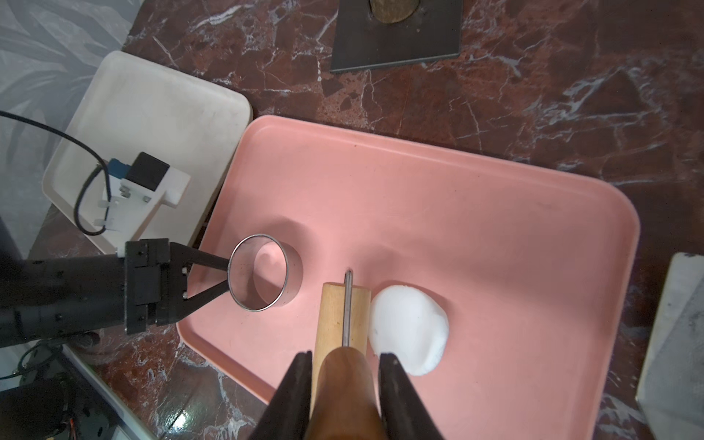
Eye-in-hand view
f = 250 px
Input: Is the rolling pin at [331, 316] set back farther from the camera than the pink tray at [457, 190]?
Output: No
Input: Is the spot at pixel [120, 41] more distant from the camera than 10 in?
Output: Yes
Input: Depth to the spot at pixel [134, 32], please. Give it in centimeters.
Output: 45.8 cm
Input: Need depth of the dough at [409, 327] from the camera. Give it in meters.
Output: 0.212 m
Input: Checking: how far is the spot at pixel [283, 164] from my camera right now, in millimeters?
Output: 296 mm
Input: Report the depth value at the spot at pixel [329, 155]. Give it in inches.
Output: 11.0 in
